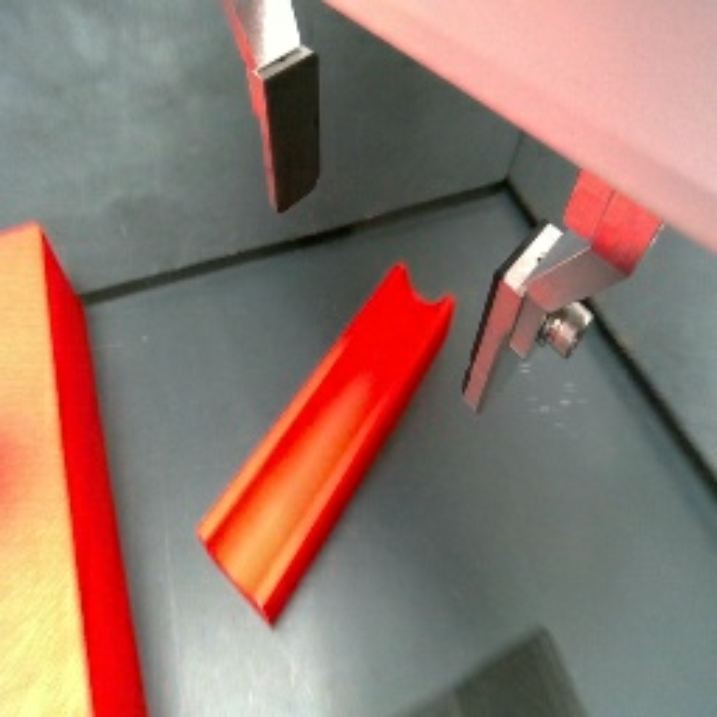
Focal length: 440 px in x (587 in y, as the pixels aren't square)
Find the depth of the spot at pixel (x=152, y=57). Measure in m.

0.247

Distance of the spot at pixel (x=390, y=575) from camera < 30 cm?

yes

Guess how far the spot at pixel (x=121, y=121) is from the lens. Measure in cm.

24.8

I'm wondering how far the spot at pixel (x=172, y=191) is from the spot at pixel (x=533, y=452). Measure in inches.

9.1

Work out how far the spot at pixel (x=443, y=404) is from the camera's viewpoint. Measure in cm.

23.3

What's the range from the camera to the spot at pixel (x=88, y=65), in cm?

24.1

